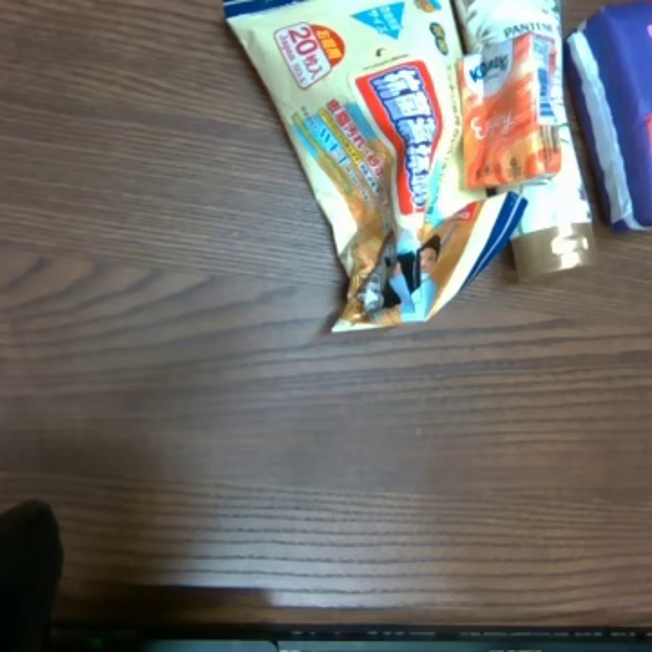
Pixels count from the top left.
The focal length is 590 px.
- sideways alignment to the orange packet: Right: 9 cm
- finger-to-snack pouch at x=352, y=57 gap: 29 cm
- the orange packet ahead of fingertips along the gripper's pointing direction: 26 cm
